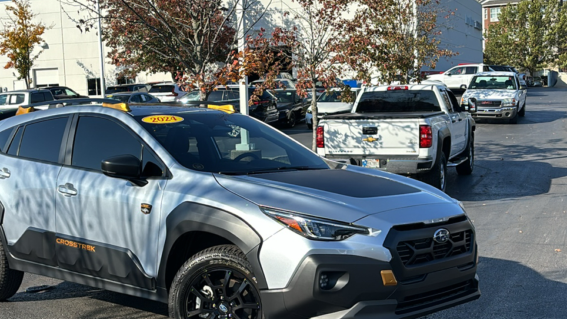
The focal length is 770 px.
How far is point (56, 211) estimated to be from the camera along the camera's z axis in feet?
19.5

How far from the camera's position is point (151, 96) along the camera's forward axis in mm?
33317

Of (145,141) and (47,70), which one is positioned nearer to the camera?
(145,141)

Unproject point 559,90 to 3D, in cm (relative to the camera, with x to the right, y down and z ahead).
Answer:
(2077, -519, 6034)

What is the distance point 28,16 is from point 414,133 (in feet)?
139

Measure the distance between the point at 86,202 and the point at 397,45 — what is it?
1675 centimetres

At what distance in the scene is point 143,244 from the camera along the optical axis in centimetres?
539

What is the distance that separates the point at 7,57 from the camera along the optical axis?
53616mm

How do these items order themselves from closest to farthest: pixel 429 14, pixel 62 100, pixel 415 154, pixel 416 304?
pixel 416 304, pixel 415 154, pixel 429 14, pixel 62 100

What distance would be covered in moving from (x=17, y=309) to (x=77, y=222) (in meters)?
1.27

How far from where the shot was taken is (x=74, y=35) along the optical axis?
167 ft

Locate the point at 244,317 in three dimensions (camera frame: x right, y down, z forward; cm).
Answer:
(-25, 101, 496)

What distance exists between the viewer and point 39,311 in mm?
6398

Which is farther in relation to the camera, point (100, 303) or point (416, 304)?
point (100, 303)

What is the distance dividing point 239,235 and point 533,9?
8205 cm

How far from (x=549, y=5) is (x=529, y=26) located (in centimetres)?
298

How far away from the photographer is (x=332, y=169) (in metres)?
6.05

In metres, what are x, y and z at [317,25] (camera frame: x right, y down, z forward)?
(0.79, -3.10, 17.99)

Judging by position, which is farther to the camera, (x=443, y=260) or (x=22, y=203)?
(x=22, y=203)

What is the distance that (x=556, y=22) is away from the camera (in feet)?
267

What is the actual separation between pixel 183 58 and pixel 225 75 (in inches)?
37.8

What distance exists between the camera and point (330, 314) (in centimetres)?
465

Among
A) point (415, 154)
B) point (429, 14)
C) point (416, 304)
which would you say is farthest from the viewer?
point (429, 14)
